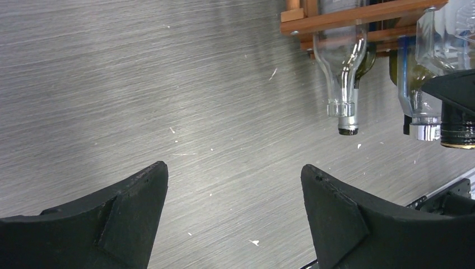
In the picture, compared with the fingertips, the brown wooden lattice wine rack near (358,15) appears higher.
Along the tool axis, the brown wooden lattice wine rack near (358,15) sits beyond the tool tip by 12 centimeters.
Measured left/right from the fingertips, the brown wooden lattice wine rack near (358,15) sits 10 centimeters right.
